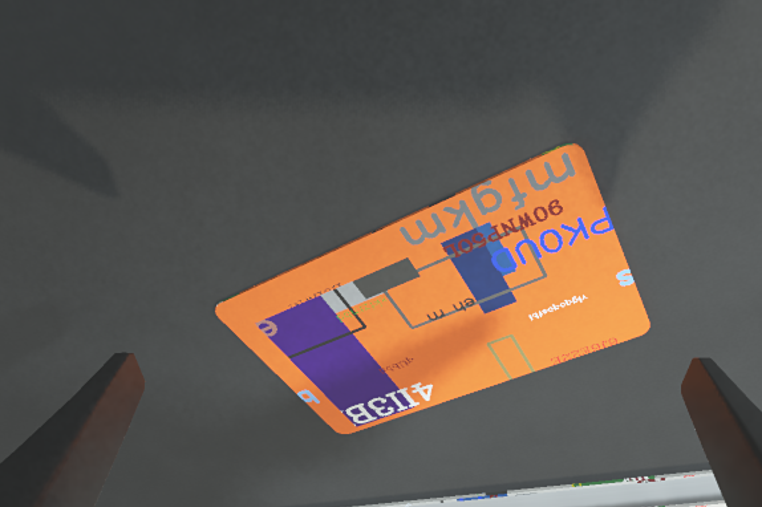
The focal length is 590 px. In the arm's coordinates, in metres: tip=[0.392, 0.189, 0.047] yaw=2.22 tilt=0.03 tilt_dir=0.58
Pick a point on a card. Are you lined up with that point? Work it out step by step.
Card: at (449, 297)
Spot straight below the gripper: (414, 250)
Error right in the image: about 0.008 m
Error up in the image: about -0.013 m
Image right, in the arm's axes = (cos(yaw), sin(yaw)) = (cos(2.22), sin(2.22)) = (-0.605, 0.797)
Image up, in the arm's axes = (-sin(yaw), cos(yaw)) = (-0.797, -0.605)
Move = error right * image right + error up * image up = 0.008 * (-0.605, 0.797) + (-0.013) * (-0.797, -0.605) = (0.006, 0.014) m
New position = tip + move = (0.392, 0.189) + (0.006, 0.014) = (0.398, 0.203) m
Distance to move = sqrt(0.006^2 + 0.014^2) = 0.015 m
Lined up (within 0.02 m)? 0.015 < 0.02, so yes
